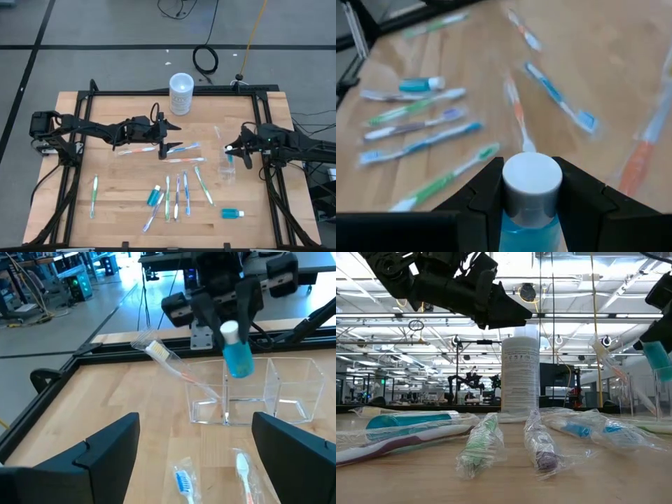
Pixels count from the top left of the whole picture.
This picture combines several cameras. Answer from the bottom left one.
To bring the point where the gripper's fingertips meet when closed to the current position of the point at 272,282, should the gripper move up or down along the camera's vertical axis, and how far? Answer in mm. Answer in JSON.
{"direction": "up", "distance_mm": 142}

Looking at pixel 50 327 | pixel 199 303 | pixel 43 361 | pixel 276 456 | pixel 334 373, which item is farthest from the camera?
pixel 50 327

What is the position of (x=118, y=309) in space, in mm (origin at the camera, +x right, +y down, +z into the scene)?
(-799, -1117, 3703)

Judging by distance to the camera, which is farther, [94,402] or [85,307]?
[85,307]

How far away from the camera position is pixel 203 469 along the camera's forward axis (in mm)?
289

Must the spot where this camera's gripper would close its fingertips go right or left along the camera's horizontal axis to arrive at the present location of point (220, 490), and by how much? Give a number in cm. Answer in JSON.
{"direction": "right", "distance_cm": 4.8}

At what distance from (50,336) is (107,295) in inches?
71.06

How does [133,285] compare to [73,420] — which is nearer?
[73,420]

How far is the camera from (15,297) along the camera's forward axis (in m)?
4.097

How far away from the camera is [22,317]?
3841mm

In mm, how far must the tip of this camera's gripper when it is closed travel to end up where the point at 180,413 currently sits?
274

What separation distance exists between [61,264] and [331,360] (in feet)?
16.263

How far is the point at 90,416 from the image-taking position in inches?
16.03

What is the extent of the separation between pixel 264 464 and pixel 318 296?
349.8 cm

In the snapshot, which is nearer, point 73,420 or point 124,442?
point 124,442

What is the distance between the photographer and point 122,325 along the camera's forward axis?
3113 millimetres

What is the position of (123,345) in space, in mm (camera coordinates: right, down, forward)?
(-113, -83, 584)

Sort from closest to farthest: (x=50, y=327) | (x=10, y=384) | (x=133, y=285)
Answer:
(x=10, y=384) → (x=50, y=327) → (x=133, y=285)

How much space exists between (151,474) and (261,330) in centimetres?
38.1

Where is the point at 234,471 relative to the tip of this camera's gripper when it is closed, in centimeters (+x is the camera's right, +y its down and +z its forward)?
(7.1, 9.7, 17.1)

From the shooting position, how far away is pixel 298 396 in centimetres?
36.9

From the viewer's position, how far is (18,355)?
2775mm

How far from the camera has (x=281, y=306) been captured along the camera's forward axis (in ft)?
9.064

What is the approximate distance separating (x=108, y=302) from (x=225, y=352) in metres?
4.257

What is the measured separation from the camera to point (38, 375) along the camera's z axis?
0.500 metres

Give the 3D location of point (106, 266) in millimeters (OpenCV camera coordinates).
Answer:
(-1469, -2679, 5475)

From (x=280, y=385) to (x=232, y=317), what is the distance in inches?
6.34
